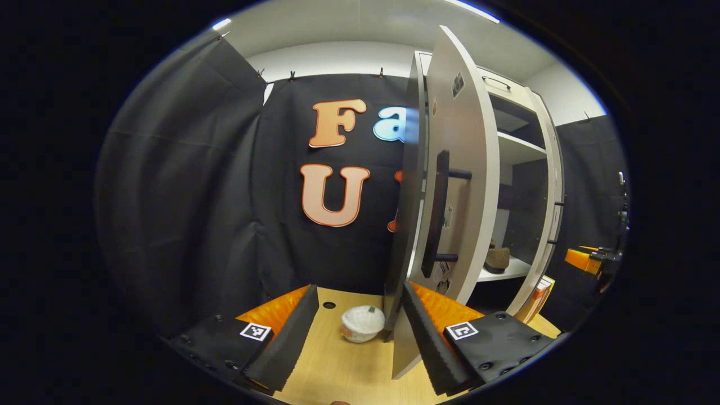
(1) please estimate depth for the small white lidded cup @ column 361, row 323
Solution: 47.5 cm
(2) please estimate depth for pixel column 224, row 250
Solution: 67.8 cm
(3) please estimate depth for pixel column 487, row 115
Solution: 13.3 cm
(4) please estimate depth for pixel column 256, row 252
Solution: 87.3 cm
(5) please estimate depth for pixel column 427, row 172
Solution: 42.8 cm
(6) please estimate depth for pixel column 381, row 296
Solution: 89.2 cm
